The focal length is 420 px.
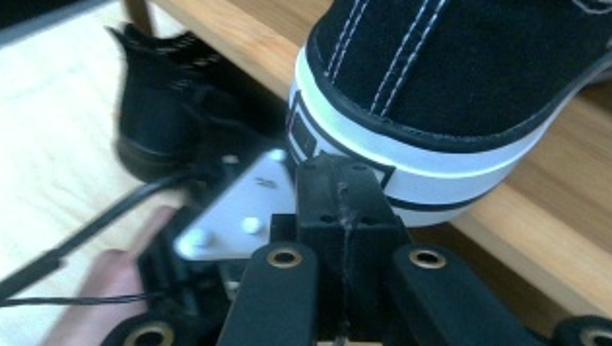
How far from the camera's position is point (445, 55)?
0.112 meters

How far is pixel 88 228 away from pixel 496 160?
0.172m

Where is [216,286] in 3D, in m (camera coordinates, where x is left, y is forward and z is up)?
(0.043, 0.200, -0.054)

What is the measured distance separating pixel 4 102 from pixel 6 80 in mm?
32

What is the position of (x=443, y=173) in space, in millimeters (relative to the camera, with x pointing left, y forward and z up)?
(-42, 129, 0)

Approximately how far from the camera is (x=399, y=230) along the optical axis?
8.0 cm

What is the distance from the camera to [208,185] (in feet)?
0.678

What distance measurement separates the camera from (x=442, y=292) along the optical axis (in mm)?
66

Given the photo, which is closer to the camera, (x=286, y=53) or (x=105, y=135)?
(x=286, y=53)

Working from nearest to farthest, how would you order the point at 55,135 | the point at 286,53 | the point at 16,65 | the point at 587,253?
the point at 587,253, the point at 286,53, the point at 55,135, the point at 16,65

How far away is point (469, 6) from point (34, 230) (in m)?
0.341

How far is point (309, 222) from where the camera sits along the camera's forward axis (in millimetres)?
82

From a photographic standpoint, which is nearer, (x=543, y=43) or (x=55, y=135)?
(x=543, y=43)

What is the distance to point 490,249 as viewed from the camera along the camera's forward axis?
13.8 cm

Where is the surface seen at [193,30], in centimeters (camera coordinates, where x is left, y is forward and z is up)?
(5.2, 19.0, 6.5)

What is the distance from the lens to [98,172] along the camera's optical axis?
1.164ft

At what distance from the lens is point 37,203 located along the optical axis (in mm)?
333

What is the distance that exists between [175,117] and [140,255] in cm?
11.4

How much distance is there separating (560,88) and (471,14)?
0.121 ft

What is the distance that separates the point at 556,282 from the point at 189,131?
0.246 meters

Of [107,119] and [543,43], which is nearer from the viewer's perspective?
[543,43]

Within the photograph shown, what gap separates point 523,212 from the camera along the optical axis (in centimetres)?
14.0

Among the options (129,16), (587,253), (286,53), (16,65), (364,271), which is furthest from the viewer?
(16,65)
